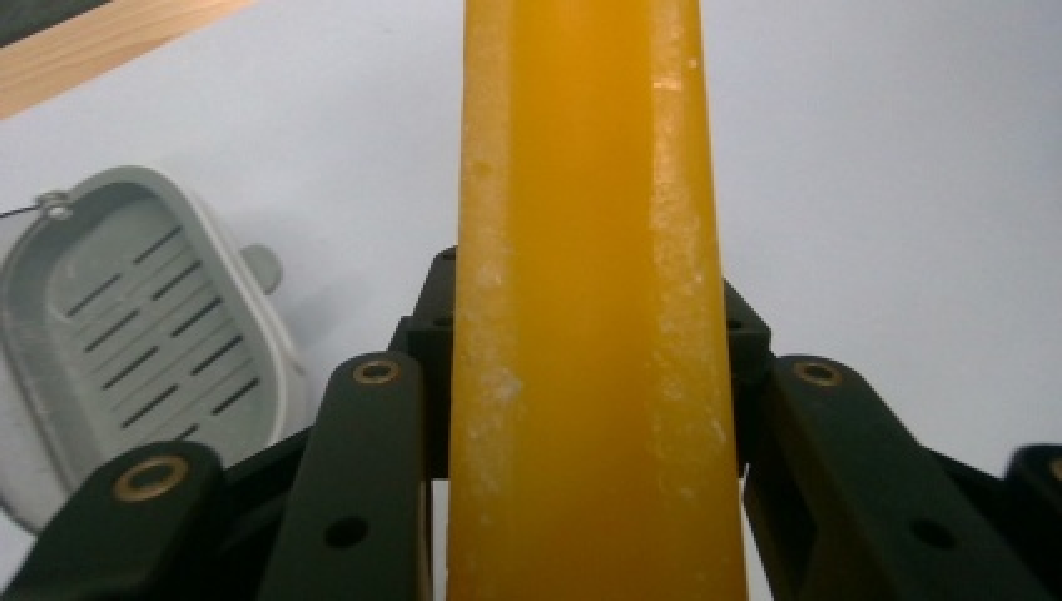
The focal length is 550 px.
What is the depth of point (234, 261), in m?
0.185
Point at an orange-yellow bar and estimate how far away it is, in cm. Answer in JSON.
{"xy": [594, 472], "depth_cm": 6.8}
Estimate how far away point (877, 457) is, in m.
0.062
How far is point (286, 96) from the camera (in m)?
0.261
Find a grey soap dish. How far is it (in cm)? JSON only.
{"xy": [149, 356], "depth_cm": 19.1}
